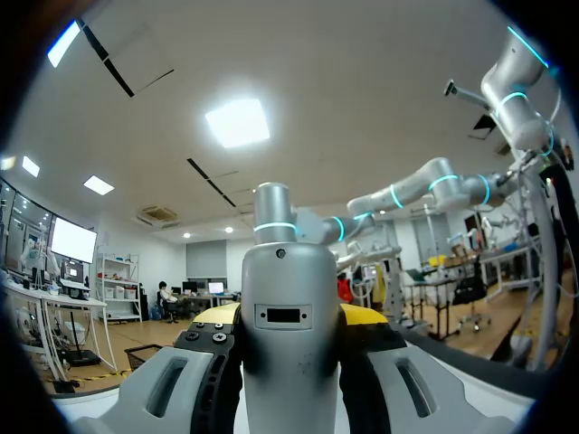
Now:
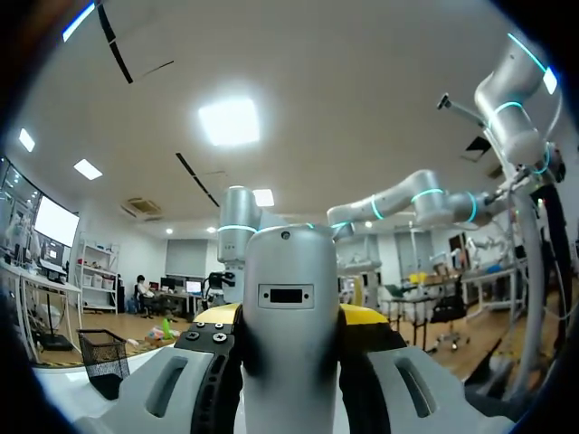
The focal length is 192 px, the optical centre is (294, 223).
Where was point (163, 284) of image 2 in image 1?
[185, 288]
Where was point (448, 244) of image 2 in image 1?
[464, 225]
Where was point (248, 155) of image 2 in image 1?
[260, 153]
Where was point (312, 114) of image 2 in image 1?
[319, 107]
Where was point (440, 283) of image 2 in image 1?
[459, 265]
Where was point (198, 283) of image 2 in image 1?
[220, 283]
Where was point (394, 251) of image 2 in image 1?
[412, 235]
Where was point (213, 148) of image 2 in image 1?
[223, 150]
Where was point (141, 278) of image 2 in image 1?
[163, 284]
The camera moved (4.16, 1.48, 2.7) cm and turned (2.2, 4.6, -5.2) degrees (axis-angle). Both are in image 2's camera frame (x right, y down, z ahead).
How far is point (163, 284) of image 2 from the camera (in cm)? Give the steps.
In image 1: (185, 288)
Lens distortion: too large to triangulate
Depth ≈ 458.1 cm
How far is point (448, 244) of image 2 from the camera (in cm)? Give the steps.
In image 1: (464, 225)
Lens distortion: too large to triangulate
Depth ≈ 436.0 cm
